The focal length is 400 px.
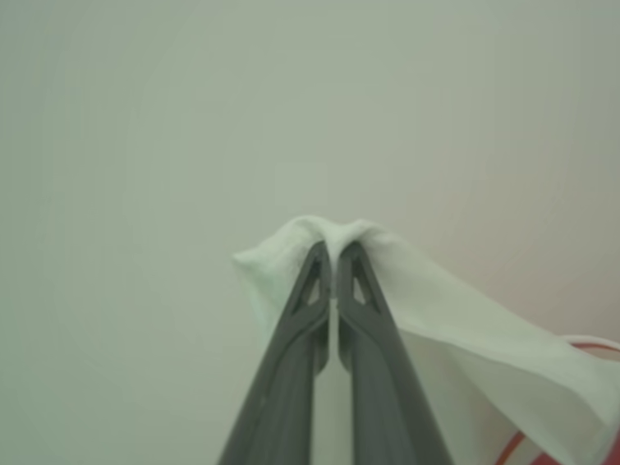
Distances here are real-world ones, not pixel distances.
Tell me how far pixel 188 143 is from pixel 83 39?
0.10 metres

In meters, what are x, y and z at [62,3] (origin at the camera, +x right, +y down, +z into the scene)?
(-0.179, -0.165, 0.291)

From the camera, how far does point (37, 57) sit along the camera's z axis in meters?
0.29

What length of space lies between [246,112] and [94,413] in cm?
25.5

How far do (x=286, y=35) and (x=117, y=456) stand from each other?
0.34m

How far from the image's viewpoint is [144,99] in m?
0.30

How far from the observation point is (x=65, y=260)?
0.982ft

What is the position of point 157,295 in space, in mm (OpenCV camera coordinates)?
(-118, 49, 313)

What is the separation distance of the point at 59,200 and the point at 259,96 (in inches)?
6.48

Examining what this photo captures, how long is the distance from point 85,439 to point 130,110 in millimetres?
250

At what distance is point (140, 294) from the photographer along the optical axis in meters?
0.31

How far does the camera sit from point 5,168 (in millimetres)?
294

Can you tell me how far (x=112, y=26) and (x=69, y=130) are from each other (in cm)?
8.1

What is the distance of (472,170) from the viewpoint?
1.066 ft

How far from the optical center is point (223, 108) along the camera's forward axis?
0.982 ft

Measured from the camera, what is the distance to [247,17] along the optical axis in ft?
0.97

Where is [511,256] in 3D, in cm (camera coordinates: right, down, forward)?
(17.0, 2.0, 32.9)

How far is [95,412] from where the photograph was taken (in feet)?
0.99
